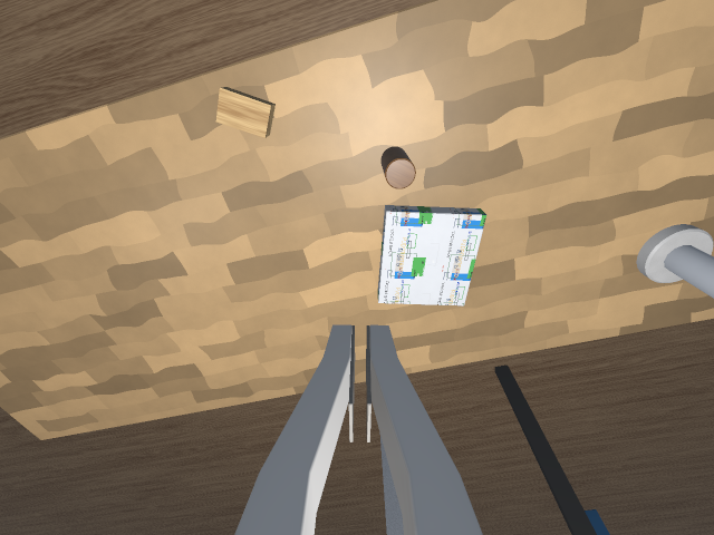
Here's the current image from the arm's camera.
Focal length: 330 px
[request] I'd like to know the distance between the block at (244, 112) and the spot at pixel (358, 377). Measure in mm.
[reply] 479
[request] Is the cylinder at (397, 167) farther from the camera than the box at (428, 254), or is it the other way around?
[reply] box
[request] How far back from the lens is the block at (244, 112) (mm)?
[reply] 378
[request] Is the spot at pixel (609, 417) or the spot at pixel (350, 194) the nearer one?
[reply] spot at pixel (350, 194)
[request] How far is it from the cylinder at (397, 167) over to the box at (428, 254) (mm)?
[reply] 151
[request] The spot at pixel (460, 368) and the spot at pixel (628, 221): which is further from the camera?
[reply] spot at pixel (460, 368)
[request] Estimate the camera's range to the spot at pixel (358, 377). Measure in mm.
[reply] 629
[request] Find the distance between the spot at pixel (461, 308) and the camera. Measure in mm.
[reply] 548
